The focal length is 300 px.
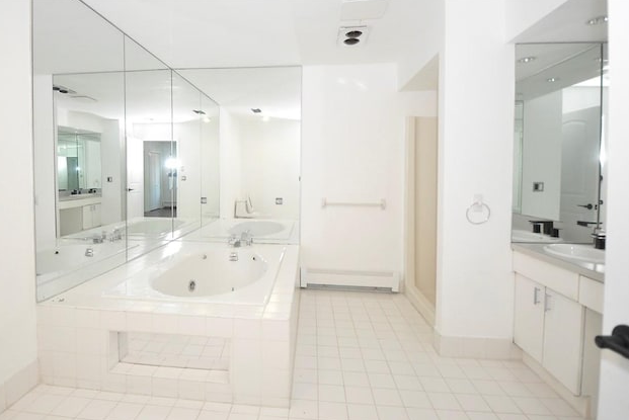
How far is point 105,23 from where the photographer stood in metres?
2.15

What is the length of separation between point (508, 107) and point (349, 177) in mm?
1622

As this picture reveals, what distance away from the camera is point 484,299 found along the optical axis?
2.04 metres

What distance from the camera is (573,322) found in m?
1.56

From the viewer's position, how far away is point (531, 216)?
215 centimetres

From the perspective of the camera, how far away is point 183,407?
5.00 ft

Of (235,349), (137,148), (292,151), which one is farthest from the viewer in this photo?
(292,151)

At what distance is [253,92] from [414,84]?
1.66 metres

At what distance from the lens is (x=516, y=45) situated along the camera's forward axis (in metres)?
1.98

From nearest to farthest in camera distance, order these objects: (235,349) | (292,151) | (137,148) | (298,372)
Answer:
(235,349) < (298,372) < (137,148) < (292,151)

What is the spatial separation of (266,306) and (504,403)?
1394 millimetres

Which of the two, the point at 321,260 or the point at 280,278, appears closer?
the point at 280,278

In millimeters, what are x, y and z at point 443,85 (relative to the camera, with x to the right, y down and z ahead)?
(863, -836, 2036)

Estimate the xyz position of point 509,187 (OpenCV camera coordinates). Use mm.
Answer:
(1306, -149, 2027)

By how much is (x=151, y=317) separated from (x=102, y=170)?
119 cm

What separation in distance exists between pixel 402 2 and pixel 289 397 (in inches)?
100

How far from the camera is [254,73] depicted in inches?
126

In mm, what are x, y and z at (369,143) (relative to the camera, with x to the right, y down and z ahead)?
(597, -730, 3303)

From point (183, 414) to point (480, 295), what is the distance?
1.90m

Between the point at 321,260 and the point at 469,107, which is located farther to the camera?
the point at 321,260

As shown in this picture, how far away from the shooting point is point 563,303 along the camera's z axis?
5.34 feet

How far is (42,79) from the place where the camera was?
1659 mm

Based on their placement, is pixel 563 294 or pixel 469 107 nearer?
pixel 563 294
